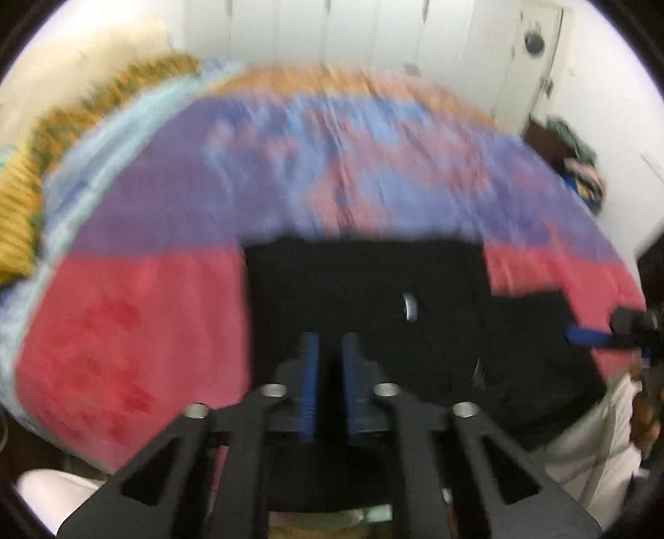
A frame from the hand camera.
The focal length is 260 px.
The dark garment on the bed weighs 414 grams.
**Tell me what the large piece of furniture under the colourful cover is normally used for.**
It is a bed, normally used for sleeping or resting.

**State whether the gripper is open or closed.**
The gripper is open, with a gap between its two fingers.

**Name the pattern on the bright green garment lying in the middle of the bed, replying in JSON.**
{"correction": "The garment lying in the middle of the bed is black, not bright green.", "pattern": "mostly plain, with a small light mark"}

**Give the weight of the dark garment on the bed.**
414 grams

**Which has the larger depth value, the spot at pixel (225, 311) or the spot at pixel (338, 72)?**
spot at pixel (338, 72)

**How far are the bedspread located at (124, 314) and the spot at pixel (211, 334) from each other? Give it in mm.**
112

**Tell me the distance from the camera to the bedspread located at (124, 314). Give it in mm.**
206

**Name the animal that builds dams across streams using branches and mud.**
The beaver

